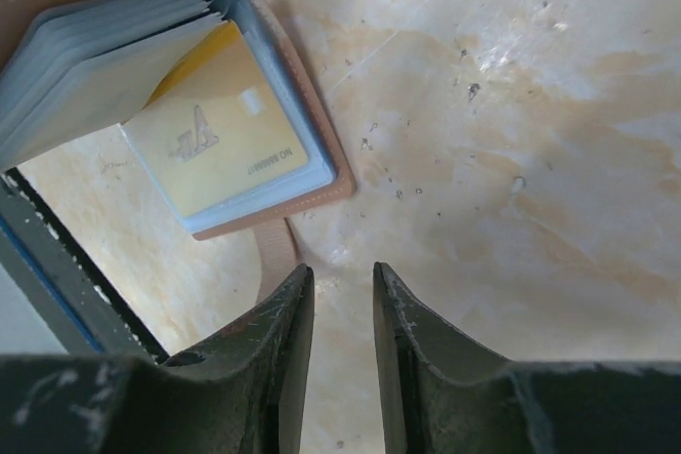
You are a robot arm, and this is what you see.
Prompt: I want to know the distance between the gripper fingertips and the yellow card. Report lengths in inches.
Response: 2.9 inches

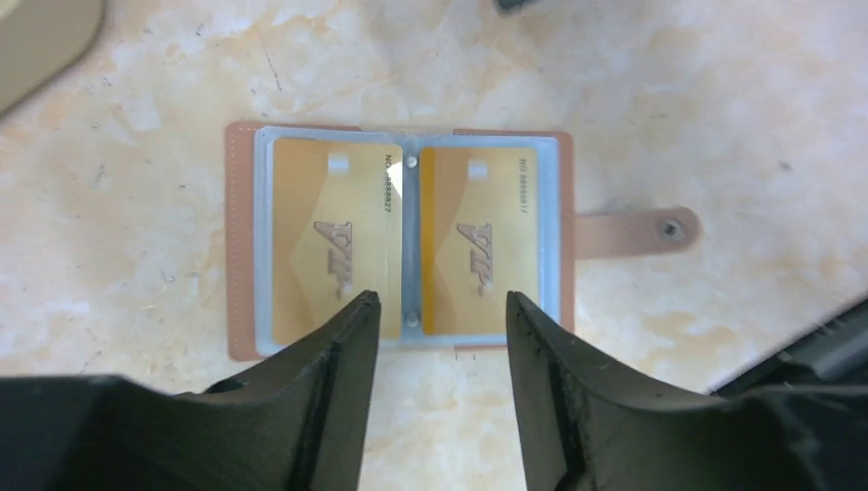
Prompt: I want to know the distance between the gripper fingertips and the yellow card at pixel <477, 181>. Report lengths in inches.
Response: 2.8 inches

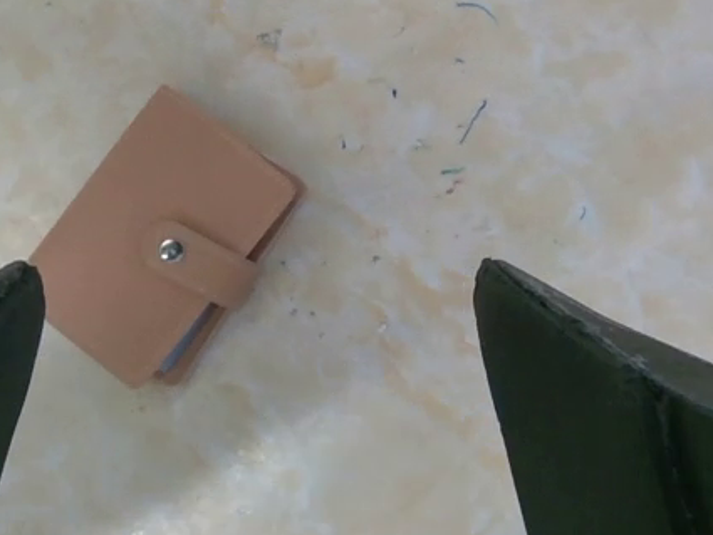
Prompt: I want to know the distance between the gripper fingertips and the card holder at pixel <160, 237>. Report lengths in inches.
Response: 5.7 inches

